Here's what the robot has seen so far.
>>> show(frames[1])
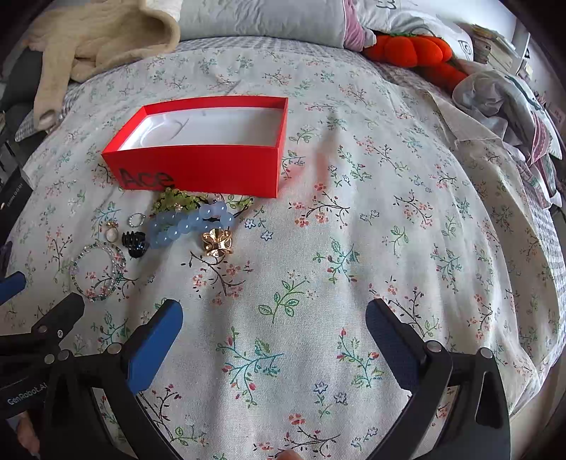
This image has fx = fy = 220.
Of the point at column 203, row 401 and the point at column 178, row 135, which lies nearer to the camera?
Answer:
the point at column 203, row 401
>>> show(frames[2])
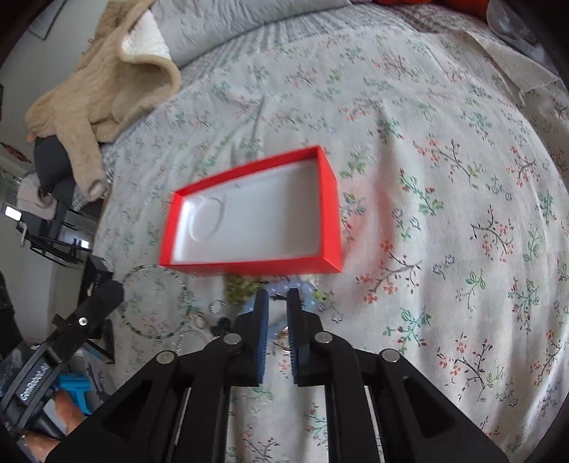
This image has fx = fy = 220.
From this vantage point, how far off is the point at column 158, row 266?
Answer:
294 mm
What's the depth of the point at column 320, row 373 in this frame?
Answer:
66 mm
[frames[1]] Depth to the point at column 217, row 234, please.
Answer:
171 mm
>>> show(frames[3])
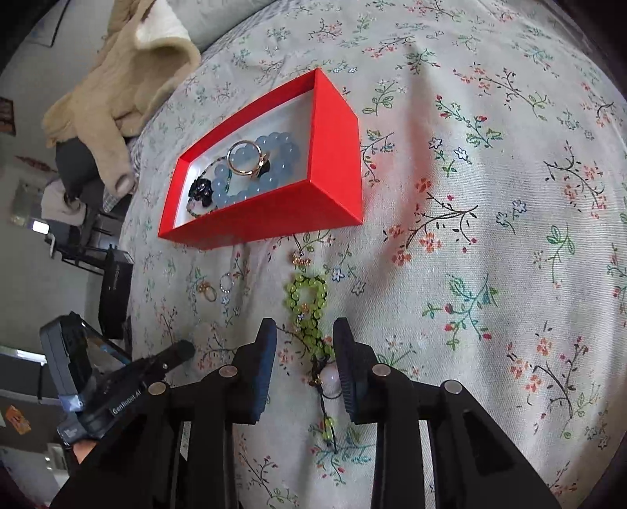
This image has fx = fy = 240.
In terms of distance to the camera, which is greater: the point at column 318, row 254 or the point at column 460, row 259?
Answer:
the point at column 318, row 254
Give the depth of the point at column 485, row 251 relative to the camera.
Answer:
102 mm
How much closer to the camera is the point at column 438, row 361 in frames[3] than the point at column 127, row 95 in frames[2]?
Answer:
461 mm
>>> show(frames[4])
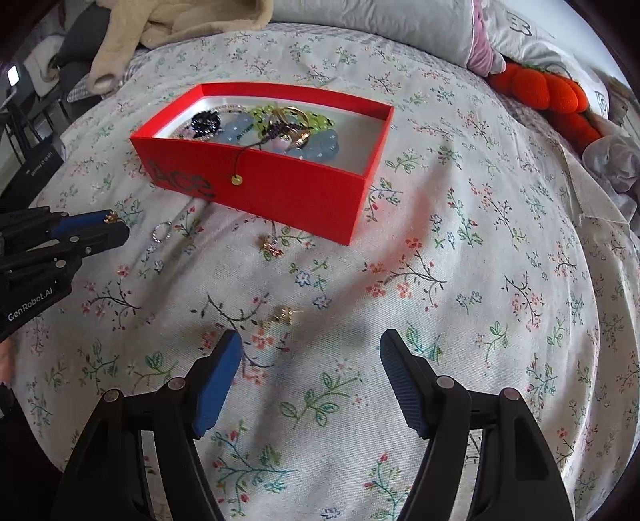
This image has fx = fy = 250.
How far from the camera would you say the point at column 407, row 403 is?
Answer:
77 mm
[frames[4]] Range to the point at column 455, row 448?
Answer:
44 mm
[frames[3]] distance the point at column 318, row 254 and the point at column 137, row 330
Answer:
350 mm
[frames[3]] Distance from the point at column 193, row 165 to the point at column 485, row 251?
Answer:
266 mm
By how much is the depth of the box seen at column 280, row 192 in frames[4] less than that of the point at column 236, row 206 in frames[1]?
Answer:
63 mm
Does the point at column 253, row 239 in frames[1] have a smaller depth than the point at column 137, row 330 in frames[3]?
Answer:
yes
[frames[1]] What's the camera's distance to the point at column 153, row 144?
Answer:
189 mm
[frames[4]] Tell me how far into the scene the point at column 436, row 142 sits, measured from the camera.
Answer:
218 mm
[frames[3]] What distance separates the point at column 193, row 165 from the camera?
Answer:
222 mm
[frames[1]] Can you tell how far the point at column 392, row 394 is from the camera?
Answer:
117 mm
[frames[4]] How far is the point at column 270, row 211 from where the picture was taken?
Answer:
152 mm
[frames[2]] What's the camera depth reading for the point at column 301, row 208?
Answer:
173 mm
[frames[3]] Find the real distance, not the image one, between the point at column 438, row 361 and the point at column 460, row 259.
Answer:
55 mm
